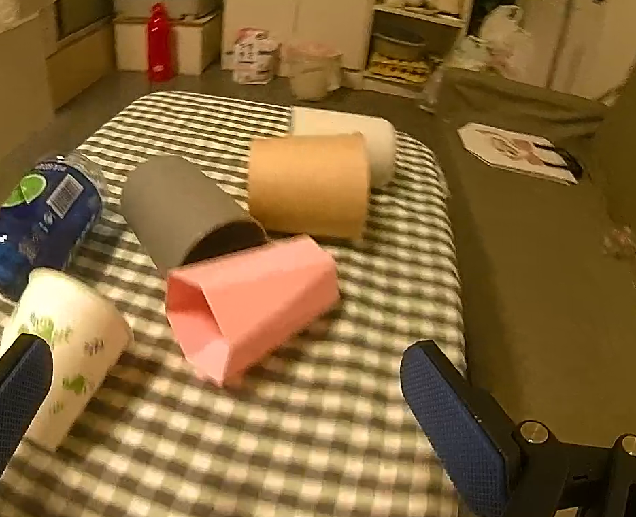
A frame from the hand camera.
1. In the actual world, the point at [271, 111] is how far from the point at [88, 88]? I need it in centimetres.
About 160.1 centimetres, straight-line.
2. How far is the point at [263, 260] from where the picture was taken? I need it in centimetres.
It's 24.4 centimetres away.
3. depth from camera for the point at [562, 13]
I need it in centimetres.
Looks like 134.2 centimetres.
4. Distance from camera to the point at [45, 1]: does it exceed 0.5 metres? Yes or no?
Yes
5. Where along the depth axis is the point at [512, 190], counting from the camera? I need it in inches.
Roughly 34.8 inches from the viewpoint.
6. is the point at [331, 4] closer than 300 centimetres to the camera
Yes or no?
Yes
